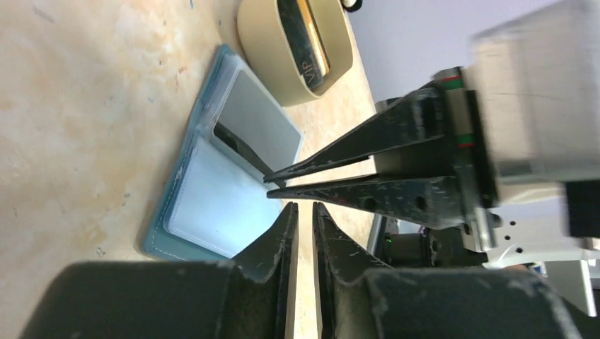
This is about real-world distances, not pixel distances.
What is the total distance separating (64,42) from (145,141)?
55 mm

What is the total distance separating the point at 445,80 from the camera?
5.24 inches

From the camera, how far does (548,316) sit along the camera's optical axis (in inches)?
1.17

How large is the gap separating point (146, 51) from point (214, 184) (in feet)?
0.280

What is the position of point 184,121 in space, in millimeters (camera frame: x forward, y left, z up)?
(189, 75, 30)

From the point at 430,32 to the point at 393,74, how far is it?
0.108m

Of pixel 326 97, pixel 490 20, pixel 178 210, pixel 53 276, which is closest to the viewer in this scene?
pixel 53 276

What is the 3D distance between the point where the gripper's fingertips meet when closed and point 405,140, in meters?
0.058

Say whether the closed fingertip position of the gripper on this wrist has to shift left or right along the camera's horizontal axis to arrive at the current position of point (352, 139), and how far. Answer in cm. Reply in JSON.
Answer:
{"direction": "right", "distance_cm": 2.5}

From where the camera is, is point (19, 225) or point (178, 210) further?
point (178, 210)

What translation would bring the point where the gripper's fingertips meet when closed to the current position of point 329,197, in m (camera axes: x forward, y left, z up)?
(0.024, -0.014, 0.004)

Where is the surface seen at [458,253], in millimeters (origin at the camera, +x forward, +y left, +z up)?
(426, -215, -117)

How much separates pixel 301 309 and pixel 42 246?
207 millimetres

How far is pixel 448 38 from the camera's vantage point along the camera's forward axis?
1.974ft

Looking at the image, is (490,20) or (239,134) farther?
(490,20)

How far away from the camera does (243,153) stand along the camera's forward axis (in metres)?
0.207

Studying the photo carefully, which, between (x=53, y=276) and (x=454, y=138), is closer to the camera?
(x=53, y=276)

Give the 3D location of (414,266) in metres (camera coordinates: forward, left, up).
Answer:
(0.473, -0.171, -0.151)

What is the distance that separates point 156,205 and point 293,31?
18.9 cm

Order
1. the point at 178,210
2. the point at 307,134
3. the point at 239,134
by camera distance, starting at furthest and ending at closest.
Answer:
1. the point at 307,134
2. the point at 239,134
3. the point at 178,210

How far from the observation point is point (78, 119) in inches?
5.34

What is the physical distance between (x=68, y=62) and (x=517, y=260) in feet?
1.601

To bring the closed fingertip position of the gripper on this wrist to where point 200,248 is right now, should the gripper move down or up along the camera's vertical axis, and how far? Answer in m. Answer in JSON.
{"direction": "down", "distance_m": 0.025}

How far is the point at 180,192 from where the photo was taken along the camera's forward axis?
16.6 centimetres

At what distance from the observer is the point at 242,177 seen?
0.685 ft

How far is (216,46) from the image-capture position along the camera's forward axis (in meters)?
0.226

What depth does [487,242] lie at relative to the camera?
0.440ft
